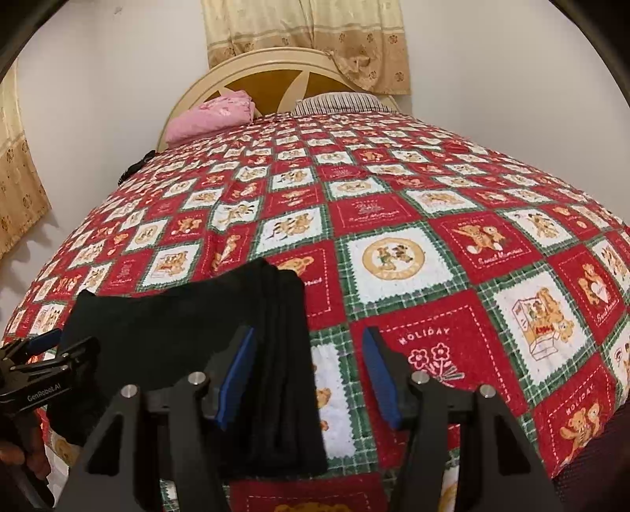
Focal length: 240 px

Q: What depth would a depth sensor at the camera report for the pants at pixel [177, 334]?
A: about 6.0 in
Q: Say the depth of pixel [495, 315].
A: about 4.8 in
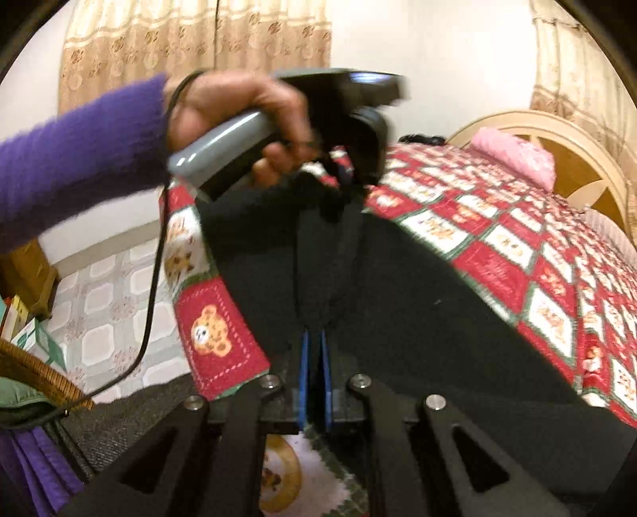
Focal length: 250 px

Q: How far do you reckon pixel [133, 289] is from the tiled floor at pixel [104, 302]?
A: about 7.4 in
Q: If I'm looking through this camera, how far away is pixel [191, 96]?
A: about 4.7 in
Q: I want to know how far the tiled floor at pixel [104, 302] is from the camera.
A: about 35.4 in
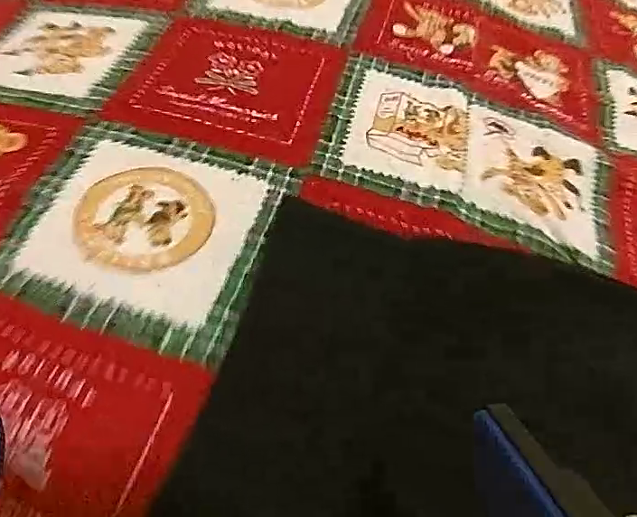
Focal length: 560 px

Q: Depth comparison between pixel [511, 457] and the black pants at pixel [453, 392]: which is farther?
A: the black pants at pixel [453, 392]
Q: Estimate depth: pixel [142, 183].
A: about 8.5 in
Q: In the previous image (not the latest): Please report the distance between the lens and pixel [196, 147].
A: about 5.0 in
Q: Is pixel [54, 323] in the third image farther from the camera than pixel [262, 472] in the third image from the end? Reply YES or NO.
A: YES
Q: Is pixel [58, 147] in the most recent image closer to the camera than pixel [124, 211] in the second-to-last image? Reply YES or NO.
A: YES
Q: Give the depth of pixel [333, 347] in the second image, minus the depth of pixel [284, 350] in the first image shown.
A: -1.6 in
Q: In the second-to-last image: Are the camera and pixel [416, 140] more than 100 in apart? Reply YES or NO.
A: NO
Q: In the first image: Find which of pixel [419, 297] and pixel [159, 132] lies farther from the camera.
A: pixel [159, 132]
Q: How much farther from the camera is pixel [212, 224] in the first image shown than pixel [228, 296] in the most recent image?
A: 5.5 in
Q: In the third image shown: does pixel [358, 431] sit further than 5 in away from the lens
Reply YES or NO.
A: YES
